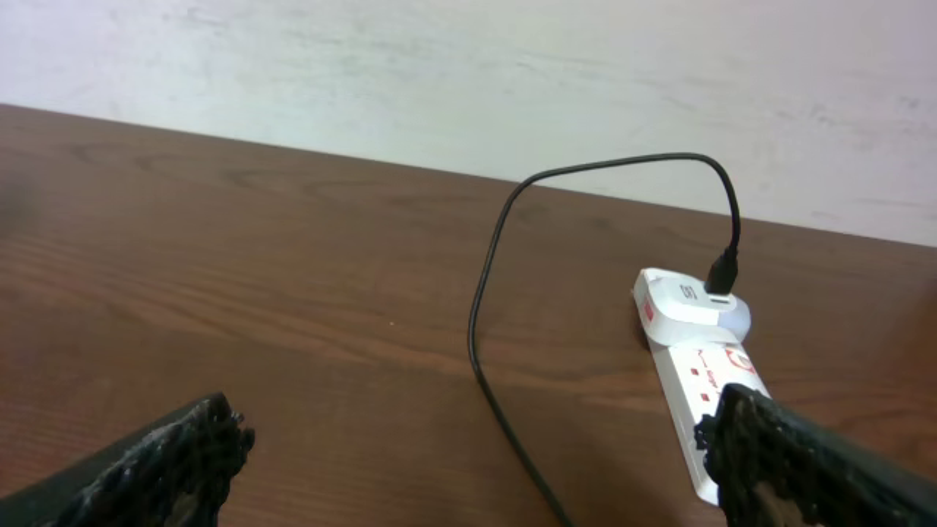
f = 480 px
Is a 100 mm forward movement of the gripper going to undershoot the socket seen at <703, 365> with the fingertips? yes
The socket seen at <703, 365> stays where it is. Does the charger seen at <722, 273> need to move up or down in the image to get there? down
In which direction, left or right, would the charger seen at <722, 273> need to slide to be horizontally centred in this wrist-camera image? left
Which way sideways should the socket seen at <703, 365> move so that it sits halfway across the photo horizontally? left
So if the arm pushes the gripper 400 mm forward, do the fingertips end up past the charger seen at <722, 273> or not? yes
